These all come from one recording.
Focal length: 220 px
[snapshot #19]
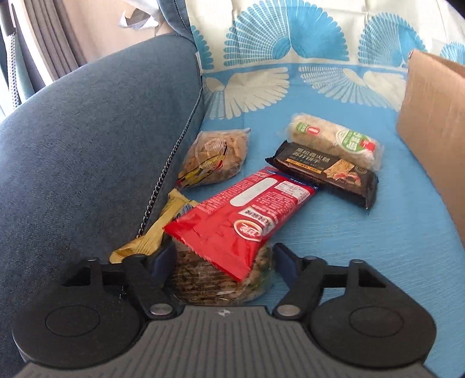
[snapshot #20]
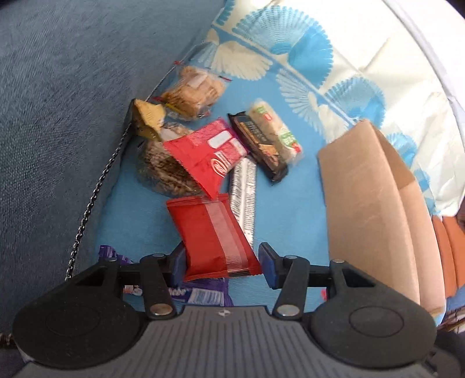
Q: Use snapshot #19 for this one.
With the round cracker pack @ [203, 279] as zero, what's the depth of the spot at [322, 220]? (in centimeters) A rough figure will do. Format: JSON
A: {"estimate_cm": 6}
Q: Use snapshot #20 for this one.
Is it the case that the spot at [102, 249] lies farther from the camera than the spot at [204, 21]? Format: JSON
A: {"estimate": false}
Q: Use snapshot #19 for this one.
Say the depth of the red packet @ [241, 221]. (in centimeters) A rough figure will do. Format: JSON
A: {"estimate_cm": 13}
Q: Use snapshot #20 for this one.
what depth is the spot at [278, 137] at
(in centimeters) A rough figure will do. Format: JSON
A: {"estimate_cm": 32}
